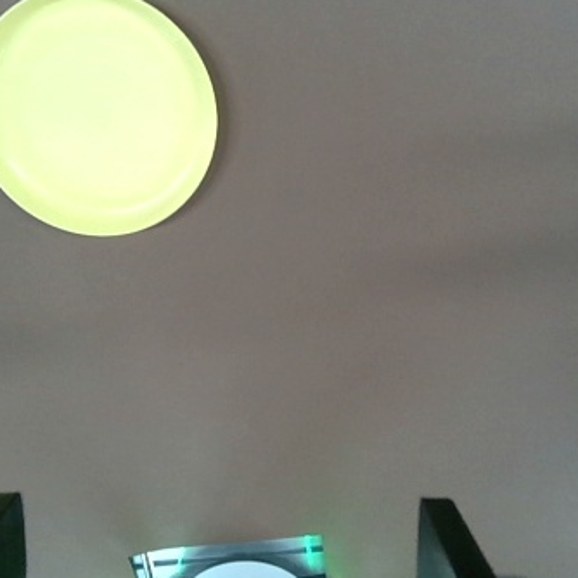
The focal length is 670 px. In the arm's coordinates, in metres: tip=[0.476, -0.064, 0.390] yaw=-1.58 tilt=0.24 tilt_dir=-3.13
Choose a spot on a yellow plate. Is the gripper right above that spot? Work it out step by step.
Yellow plate: at (92, 108)
Where the gripper would land: (250, 171)
Gap right in the picture ~ -0.117 m
Gap up in the picture ~ 0.052 m
Picture right, in the arm's axes = (cos(yaw), sin(yaw)) = (cos(-1.58), sin(-1.58)) = (-0.009, -1.000)
Picture up, in the arm's axes = (-sin(yaw), cos(yaw)) = (1.000, -0.009)
Move = gap right * picture right + gap up * picture up = -0.117 * (-0.009, -1.000) + 0.052 * (1.000, -0.009) = (0.053, 0.117) m
Goal = tip + move = (0.476, -0.064) + (0.053, 0.117) = (0.529, 0.053) m
Distance to move = sqrt(0.053**2 + 0.117**2) = 0.128 m
Lined up (within 0.02 m)? 0.128 >= 0.02, so no
